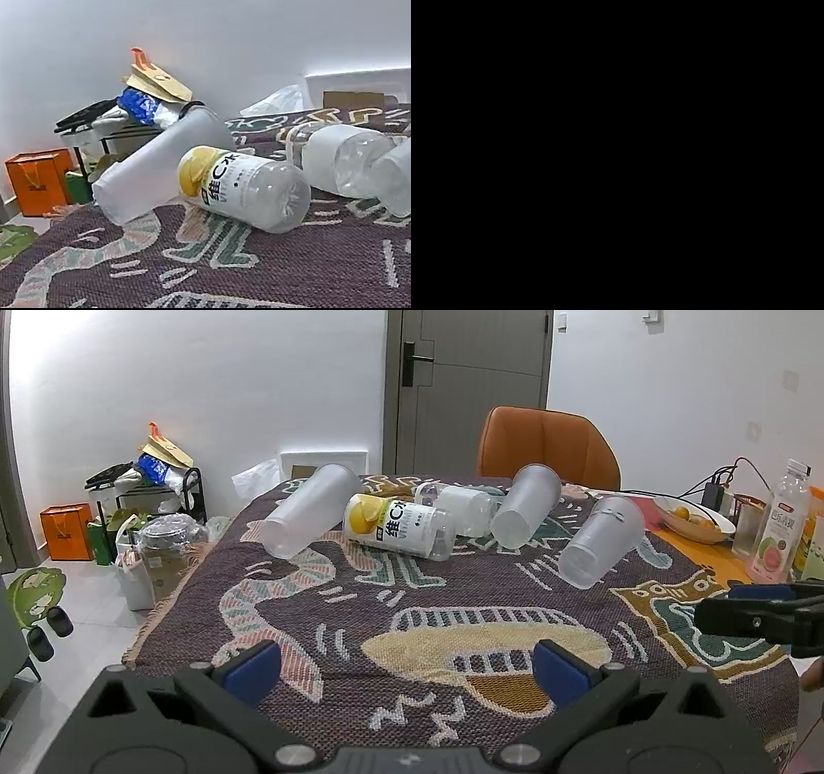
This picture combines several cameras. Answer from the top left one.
What width must the gripper clear to close on the yellow-capped bottle at pixel x=242, y=189? Measure in centimetres.
5.8 cm
The yellow-capped bottle at pixel x=242, y=189 — depth? Measure in centimetres.
44.1 cm
